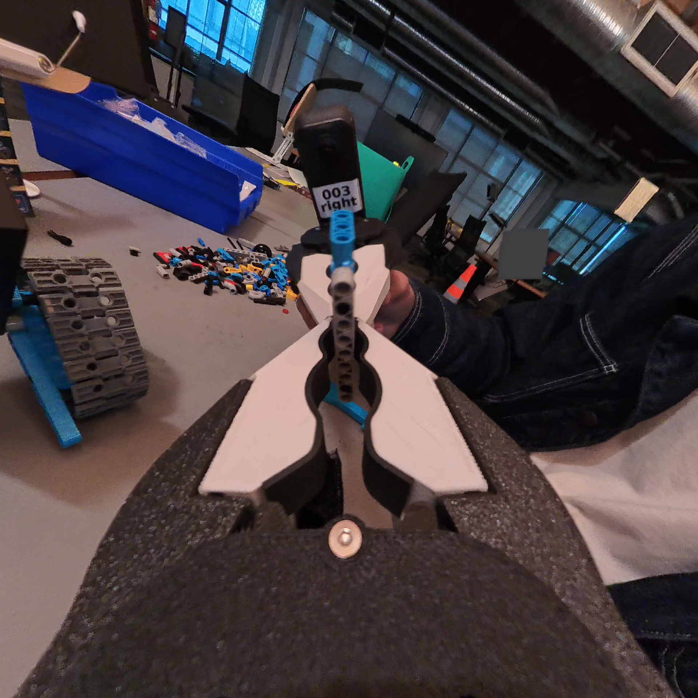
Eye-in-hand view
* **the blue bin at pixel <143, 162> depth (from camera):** 0.435 m
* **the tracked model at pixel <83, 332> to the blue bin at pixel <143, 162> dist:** 0.411 m
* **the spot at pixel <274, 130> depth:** 2.964 m
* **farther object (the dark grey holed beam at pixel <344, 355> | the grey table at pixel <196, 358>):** the grey table
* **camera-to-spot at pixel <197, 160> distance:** 0.435 m
